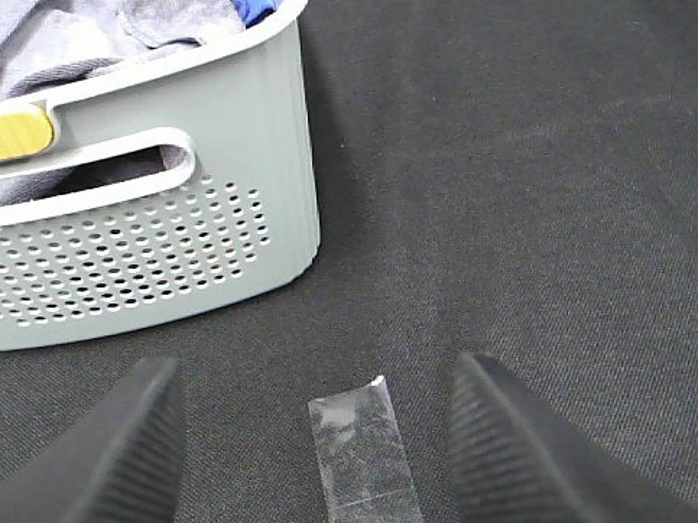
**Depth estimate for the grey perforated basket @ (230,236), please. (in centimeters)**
approximately 38.2 cm

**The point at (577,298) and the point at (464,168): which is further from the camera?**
the point at (464,168)

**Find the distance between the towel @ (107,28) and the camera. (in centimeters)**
approximately 49.4 cm

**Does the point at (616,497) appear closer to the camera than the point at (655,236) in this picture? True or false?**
true

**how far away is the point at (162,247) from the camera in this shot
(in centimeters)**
approximately 37.1 cm

